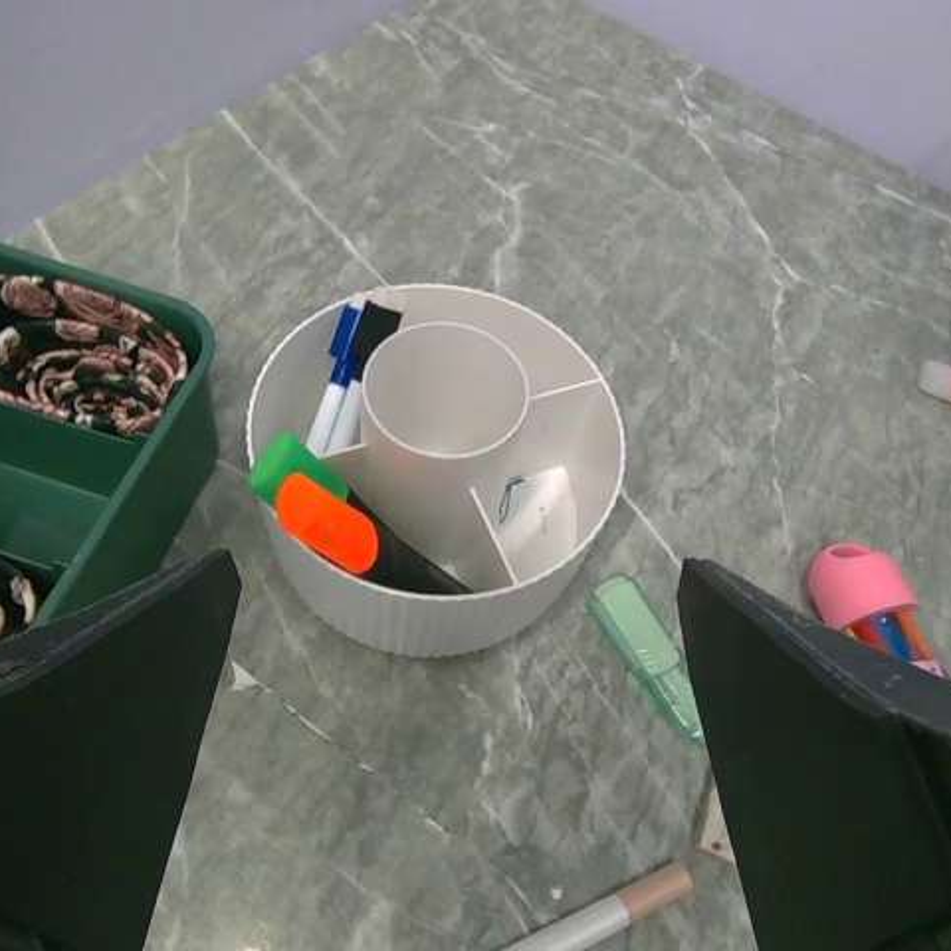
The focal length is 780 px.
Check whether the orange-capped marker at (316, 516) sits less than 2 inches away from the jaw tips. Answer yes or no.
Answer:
no
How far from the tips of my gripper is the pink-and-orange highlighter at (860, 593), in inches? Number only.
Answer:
10.9
